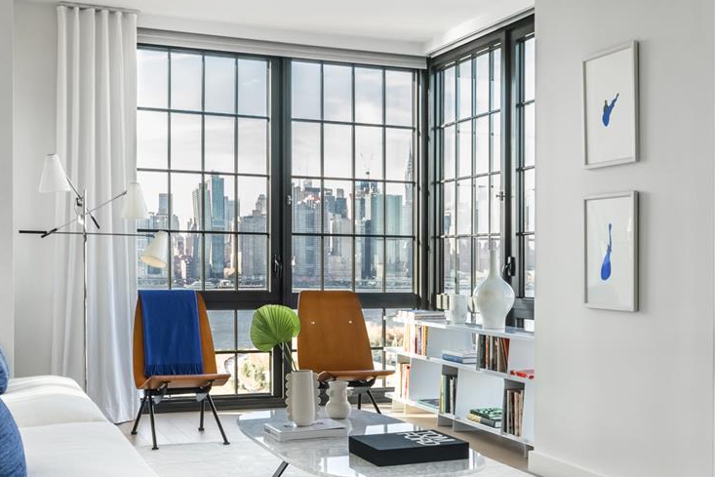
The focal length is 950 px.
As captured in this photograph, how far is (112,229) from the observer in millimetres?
6275

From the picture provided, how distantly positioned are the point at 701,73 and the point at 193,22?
3.88 metres

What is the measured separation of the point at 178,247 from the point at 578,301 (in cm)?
320

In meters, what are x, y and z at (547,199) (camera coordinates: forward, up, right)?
(4.83, 0.20, 0.96)

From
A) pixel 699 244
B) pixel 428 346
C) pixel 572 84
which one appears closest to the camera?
pixel 699 244

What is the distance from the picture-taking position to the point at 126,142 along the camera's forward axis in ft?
20.9

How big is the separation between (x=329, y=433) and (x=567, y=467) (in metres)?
1.32

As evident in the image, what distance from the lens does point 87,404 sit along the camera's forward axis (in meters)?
4.16

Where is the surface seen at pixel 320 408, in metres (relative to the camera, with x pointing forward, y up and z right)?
(5.14, -0.92, -0.20)

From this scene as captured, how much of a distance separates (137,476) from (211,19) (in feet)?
14.7

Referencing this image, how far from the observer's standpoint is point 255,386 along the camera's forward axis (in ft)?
22.8

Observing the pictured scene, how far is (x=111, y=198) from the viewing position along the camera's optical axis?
6294mm

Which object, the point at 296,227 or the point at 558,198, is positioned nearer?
the point at 558,198

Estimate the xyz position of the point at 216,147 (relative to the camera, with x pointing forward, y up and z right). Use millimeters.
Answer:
(6905, 658, -1029)

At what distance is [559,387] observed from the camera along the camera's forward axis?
4721mm

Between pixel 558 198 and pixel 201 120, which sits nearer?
pixel 558 198

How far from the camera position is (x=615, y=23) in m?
4.38

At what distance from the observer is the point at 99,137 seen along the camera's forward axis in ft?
20.6

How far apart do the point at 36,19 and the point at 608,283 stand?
4087 mm

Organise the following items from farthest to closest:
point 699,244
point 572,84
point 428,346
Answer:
1. point 428,346
2. point 572,84
3. point 699,244

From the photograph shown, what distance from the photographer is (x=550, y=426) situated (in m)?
4.79

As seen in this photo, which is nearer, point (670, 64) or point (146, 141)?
point (670, 64)

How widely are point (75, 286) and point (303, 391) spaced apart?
8.57ft
